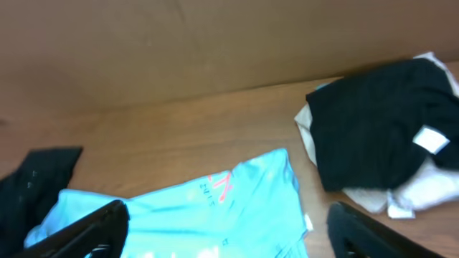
Input: How far are the gripper fingertips from the small white neck tag seen at (429, 138) in centimeters?
Output: 36.0 cm.
Input: Where's the black garment seen at (374, 107) relative to the claw, left or right?
Output: Right.
Input: how much further forward from the jaw tips to the blue cloth seen at (226, 215)
I need it in centimeters.
Output: 30.4 cm.
